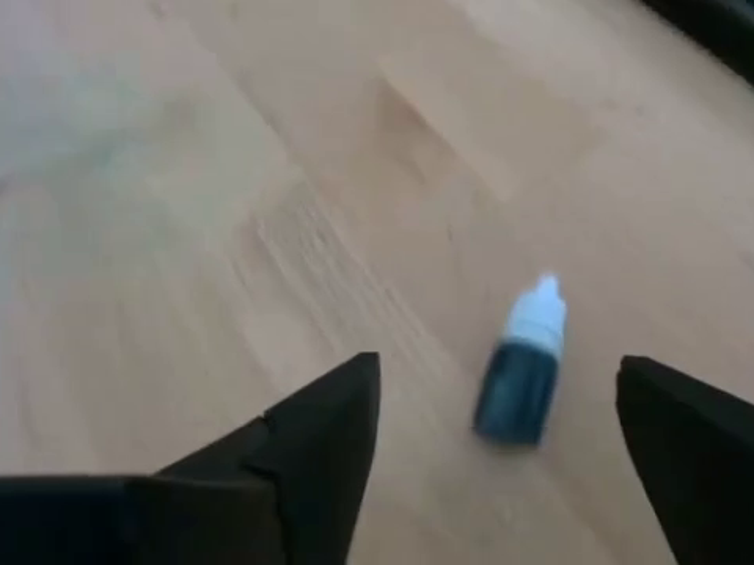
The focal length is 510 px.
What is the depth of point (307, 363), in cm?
14.8
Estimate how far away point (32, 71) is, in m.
0.20
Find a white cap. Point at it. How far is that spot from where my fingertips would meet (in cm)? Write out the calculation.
Where the fingertips would meet: at (497, 371), depth ≈ 10.9 cm
White cap: at (536, 319), depth ≈ 14.9 cm
Forward = object depth - fingertip depth = 14.9 - 10.9 = 4.0 cm
Right of the fingertips ≈ 1.5 cm
Down from the fingertips ≈ -0.9 cm
Total distance = √(forward² + right² + down²) = √(4.0² + 1.5² + (-0.9)²) = 4.4 cm
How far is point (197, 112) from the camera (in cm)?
19.0
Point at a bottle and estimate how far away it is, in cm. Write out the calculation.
Location: (519, 382)
Edge pixels: (495, 351), (557, 366)
Size in the image = √((557 - 495)² + (366 - 351)²) = 64 px
Physical size ≈ 1.8 cm
Depth = focal length · physical size / size in the image = 510 · 1.8 / 64 = 14.3 cm
